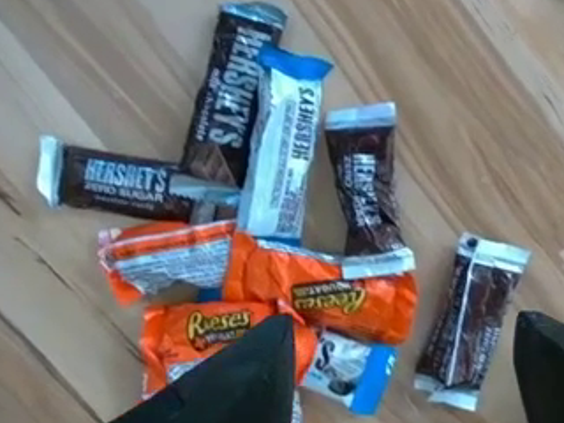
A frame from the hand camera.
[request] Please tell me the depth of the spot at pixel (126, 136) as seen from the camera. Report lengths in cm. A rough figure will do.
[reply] Looks like 27 centimetres.
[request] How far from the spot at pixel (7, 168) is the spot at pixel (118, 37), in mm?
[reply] I'd say 79 millimetres.
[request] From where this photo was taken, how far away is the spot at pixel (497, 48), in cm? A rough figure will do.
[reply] The depth is 25 centimetres.
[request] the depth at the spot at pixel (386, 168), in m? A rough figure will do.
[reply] 0.25 metres or so.
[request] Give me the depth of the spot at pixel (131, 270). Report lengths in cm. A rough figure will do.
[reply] 26 centimetres from the camera.
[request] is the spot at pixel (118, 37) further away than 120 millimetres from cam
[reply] Yep.
